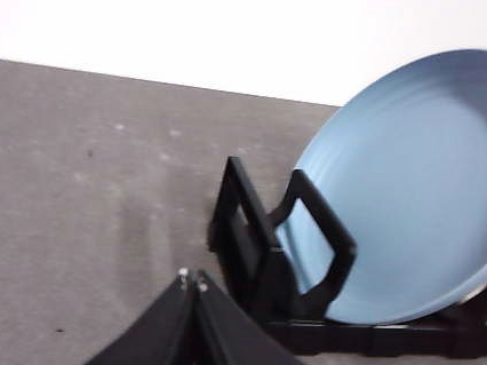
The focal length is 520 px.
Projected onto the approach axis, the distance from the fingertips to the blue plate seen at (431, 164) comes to 223 mm.
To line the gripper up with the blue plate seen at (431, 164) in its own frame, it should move 163 mm to the right and 41 mm down.
